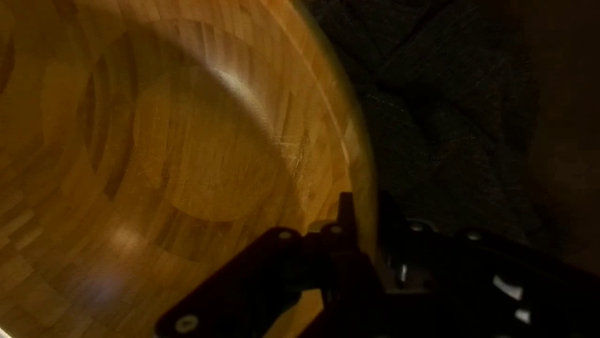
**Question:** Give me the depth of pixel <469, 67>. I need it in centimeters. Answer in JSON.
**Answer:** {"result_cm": 43.8}

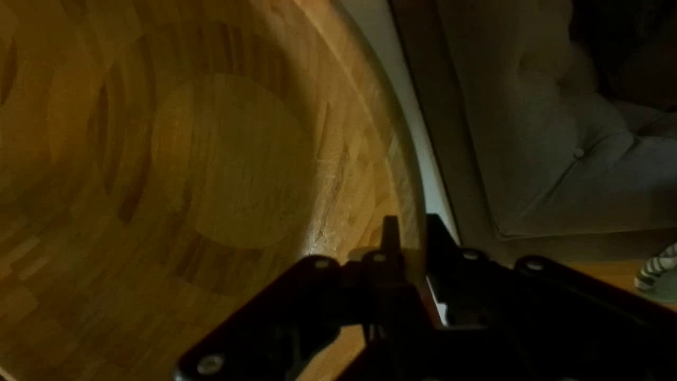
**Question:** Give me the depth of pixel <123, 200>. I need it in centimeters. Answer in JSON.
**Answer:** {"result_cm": 23.8}

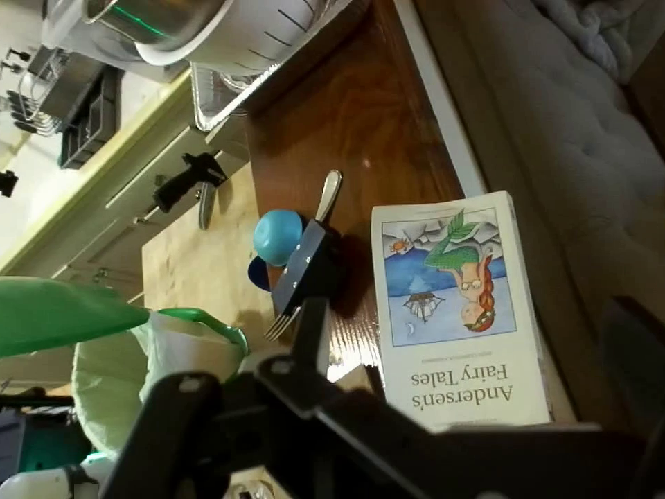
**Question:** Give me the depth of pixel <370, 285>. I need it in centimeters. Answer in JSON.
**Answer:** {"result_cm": 56.1}

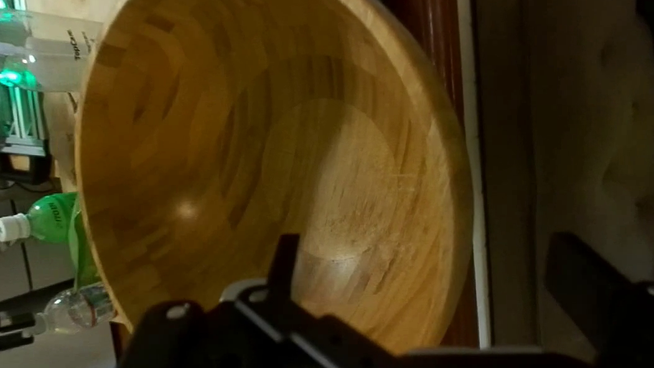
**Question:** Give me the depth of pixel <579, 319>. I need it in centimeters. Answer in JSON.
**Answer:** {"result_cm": 13.8}

